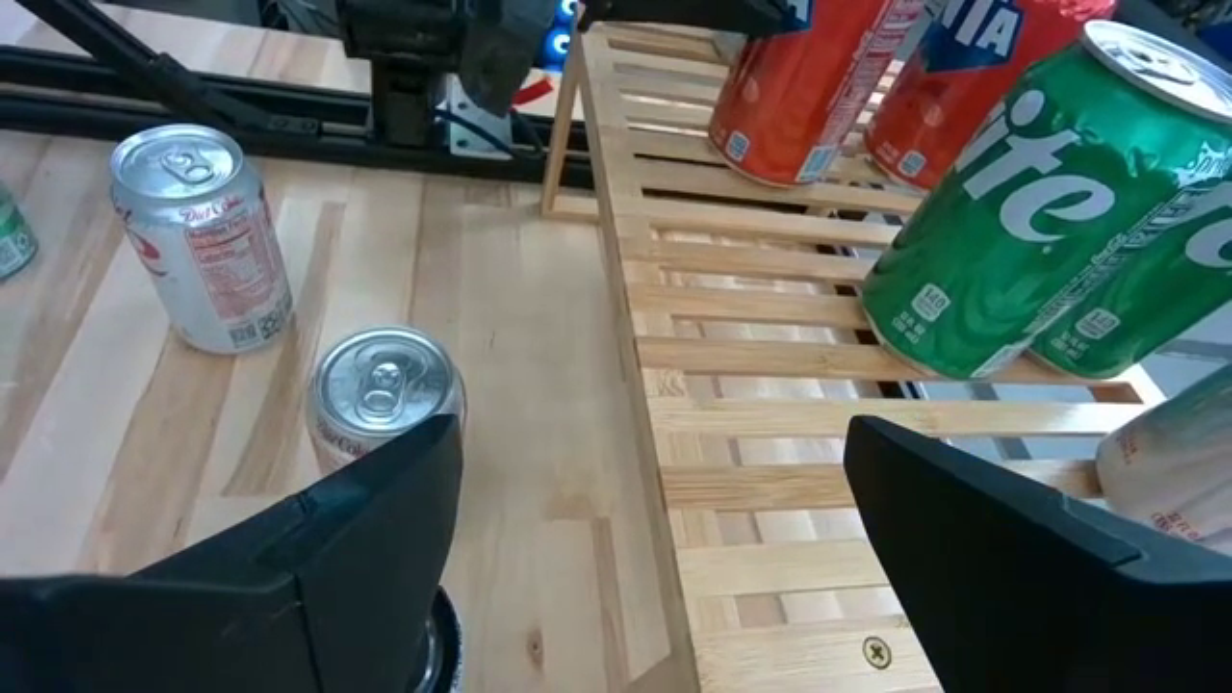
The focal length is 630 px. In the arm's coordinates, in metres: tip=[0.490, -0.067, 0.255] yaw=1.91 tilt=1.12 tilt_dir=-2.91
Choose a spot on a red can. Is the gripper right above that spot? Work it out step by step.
Red can: at (990, 37)
Spot straight below the gripper: below the picture
Offset right in the picture ~ 0.160 m
Offset up in the picture ~ 0.228 m
Picture right, in the arm's axes = (cos(yaw), sin(yaw)) = (cos(1.91), sin(1.91)) = (-0.333, 0.943)
Picture up, in the arm's axes = (-sin(yaw), cos(yaw)) = (-0.943, -0.333)
Move = offset right * picture right + offset up * picture up = 0.160 * (-0.333, 0.943) + 0.228 * (-0.943, -0.333) = (-0.268, 0.075) m
Goal = tip + move = (0.490, -0.067) + (-0.268, 0.075) = (0.222, 0.008) m
Length of the move = sqrt((-0.268)**2 + 0.075**2) = 0.278 m
Lined up (within 0.02 m)? 0.278 >= 0.02, so no
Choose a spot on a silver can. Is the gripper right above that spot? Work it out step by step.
Silver can: at (387, 382)
Spot straight below the gripper: below the picture
Offset right in the picture ~ -0.077 m
Offset up in the picture ~ 0.098 m
Picture right, in the arm's axes = (cos(yaw), sin(yaw)) = (cos(1.91), sin(1.91)) = (-0.333, 0.943)
Picture up, in the arm's axes = (-sin(yaw), cos(yaw)) = (-0.943, -0.333)
Move = offset right * picture right + offset up * picture up = -0.077 * (-0.333, 0.943) + 0.098 * (-0.943, -0.333) = (-0.067, -0.105) m
Goal = tip + move = (0.490, -0.067) + (-0.067, -0.105) = (0.423, -0.172) m
Length of the move = sqrt((-0.067)**2 + (-0.105)**2) = 0.125 m
Lined up (within 0.02 m)? 0.125 >= 0.02, so no
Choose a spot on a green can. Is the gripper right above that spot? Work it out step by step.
Green can: at (1098, 153)
Spot straight below the gripper: below the picture
Offset right in the picture ~ 0.125 m
Offset up in the picture ~ 0.098 m
Picture right, in the arm's axes = (cos(yaw), sin(yaw)) = (cos(1.91), sin(1.91)) = (-0.333, 0.943)
Picture up, in the arm's axes = (-sin(yaw), cos(yaw)) = (-0.943, -0.333)
Move = offset right * picture right + offset up * picture up = 0.125 * (-0.333, 0.943) + 0.098 * (-0.943, -0.333) = (-0.134, 0.085) m
Goal = tip + move = (0.490, -0.067) + (-0.134, 0.085) = (0.356, 0.018) m
Length of the move = sqrt((-0.134)**2 + 0.085**2) = 0.159 m
Lined up (within 0.02 m)? 0.159 >= 0.02, so no
